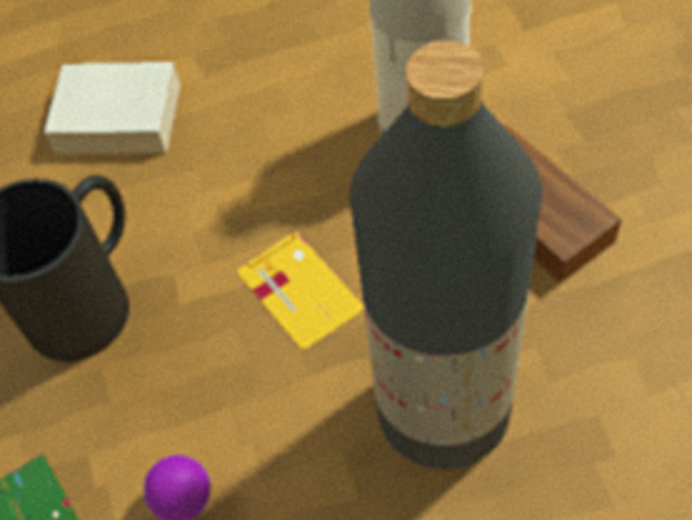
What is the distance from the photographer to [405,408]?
574 millimetres

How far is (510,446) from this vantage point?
64.0cm

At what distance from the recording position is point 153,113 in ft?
2.59

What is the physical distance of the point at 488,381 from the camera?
54.3 centimetres

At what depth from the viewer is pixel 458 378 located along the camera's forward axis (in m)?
0.53

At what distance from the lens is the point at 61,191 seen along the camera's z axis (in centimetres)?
65.5

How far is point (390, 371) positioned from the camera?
1.794ft

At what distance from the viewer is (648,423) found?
0.64m

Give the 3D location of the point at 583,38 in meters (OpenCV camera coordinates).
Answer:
(0.190, -0.175, 0.829)

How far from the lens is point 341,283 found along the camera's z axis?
2.358ft
